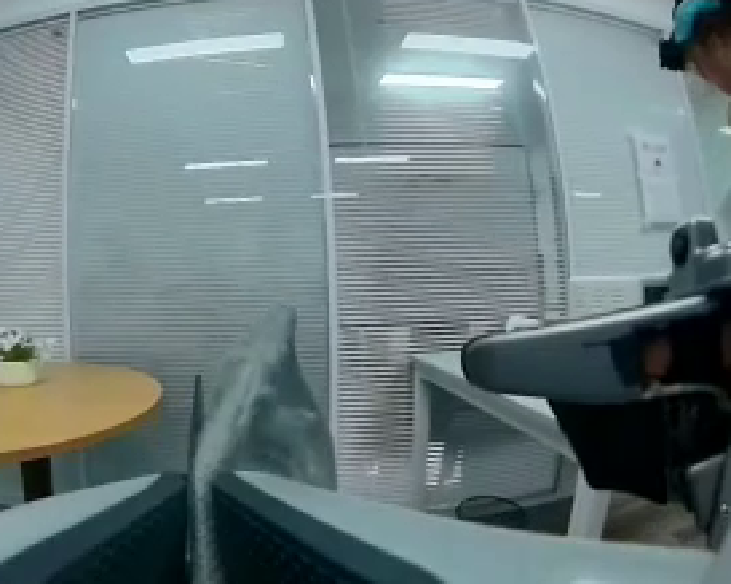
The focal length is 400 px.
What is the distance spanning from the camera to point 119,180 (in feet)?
4.60

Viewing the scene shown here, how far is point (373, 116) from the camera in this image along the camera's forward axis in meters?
1.70

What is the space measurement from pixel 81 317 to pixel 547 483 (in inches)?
88.16

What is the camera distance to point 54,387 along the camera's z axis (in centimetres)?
91.2

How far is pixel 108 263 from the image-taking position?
54.76 inches

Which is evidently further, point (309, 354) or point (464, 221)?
point (464, 221)

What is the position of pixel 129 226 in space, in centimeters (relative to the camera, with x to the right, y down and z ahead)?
(-92.4, -27.0, 141.6)

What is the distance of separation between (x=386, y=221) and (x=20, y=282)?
5.227ft

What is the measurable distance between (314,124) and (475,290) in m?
0.96

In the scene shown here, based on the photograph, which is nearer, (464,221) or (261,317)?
(261,317)

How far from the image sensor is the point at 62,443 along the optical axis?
0.58m

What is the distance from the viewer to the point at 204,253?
1504 millimetres

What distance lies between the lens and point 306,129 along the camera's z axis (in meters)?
1.62

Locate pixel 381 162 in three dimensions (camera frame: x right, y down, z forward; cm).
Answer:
(8.3, -53.5, 170.6)

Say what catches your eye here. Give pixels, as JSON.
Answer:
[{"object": "glass partition", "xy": [196, 247]}]

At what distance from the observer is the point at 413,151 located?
1746mm

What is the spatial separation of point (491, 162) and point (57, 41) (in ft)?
6.81
